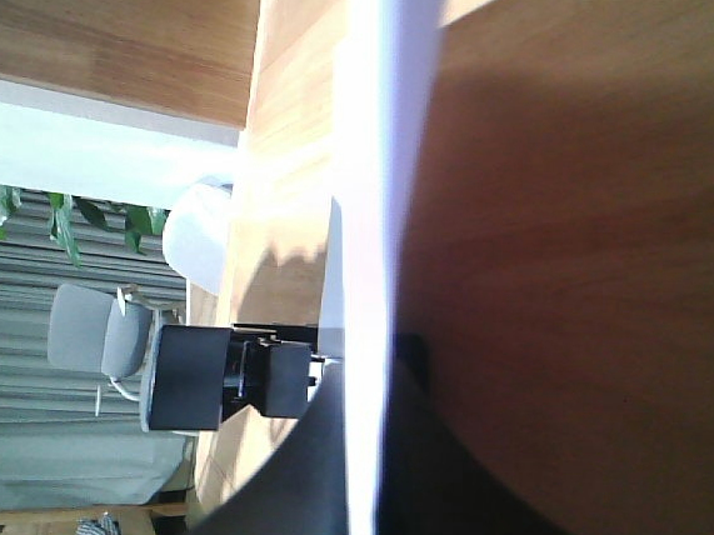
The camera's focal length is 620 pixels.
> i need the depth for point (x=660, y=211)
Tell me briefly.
Point (x=660, y=211) sits about 141 mm away.
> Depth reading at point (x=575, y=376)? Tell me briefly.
Looks like 158 mm.
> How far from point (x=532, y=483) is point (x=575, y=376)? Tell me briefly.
It's about 32 mm.
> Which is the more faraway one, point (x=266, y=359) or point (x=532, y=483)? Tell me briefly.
I think point (x=266, y=359).
